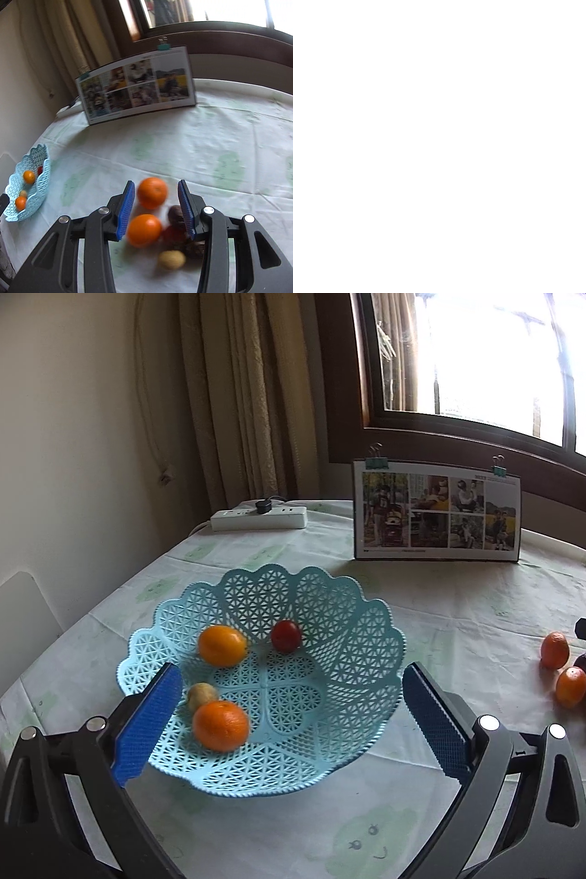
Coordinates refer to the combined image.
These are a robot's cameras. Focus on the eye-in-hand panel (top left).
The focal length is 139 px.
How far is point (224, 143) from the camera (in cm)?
21.0
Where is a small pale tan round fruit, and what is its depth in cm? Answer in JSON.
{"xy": [171, 259], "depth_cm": 10.2}
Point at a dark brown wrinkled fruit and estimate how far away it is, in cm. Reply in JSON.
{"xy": [175, 214], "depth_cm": 12.4}
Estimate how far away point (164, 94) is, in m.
0.298
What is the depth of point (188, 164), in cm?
20.1
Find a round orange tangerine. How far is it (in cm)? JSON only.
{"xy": [152, 192], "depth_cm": 15.1}
